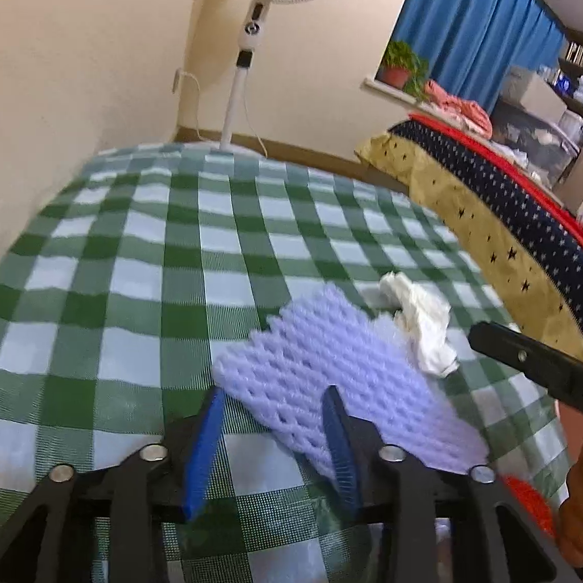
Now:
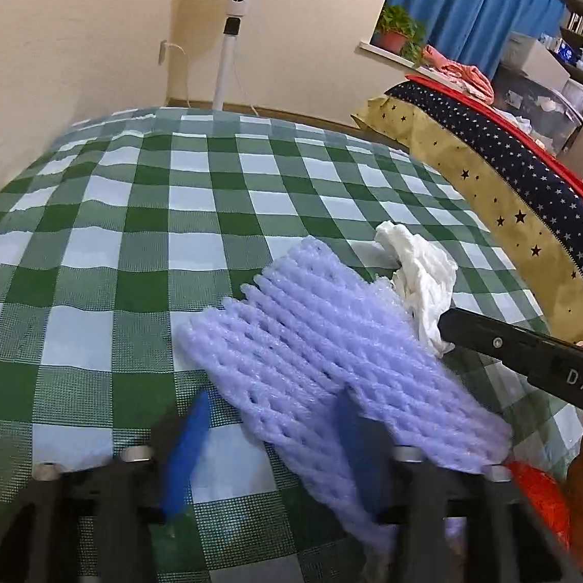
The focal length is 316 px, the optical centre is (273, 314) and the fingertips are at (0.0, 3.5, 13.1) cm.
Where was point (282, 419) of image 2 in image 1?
[308, 432]
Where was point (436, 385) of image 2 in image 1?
[429, 405]
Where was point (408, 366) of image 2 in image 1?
[406, 387]
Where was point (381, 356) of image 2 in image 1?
[386, 378]
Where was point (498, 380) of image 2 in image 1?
[483, 402]
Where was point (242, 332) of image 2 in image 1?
[268, 361]
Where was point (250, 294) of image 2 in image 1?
[274, 325]
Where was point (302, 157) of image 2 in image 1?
[314, 202]
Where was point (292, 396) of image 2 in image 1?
[315, 412]
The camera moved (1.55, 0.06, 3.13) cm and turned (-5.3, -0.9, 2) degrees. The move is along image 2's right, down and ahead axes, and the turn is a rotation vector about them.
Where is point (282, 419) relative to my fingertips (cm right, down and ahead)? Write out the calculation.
Same point in image 1: (308, 432)
Lens distortion: too large to triangulate
Depth by eye ≈ 11.5 cm
Right of the camera = (x - centre x) * depth / focal length = (282 - 273) * 11.5 / 316 = 0.3 cm
Down from the camera = (y - centre y) * depth / focal length = (419 - 314) * 11.5 / 316 = 3.8 cm
From the fingertips = (right, down, depth) - fingertips = (0.3, 3.8, 11.5) - (0.0, 3.5, 13.1) = (0.3, 0.3, -1.6) cm
Would the fingertips close on that exact spot? yes
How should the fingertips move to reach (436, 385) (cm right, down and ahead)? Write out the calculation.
Same point in image 1: (429, 405)
Lens distortion: too large to triangulate
Depth by eye ≈ 12.7 cm
Right of the camera ≈ 7.3 cm
Down from the camera ≈ 3.2 cm
From the fingertips = (right, down, depth) - fingertips = (7.3, 3.2, 12.7) - (0.0, 3.5, 13.1) = (7.3, -0.3, -0.4) cm
Would the fingertips close on that exact spot? no
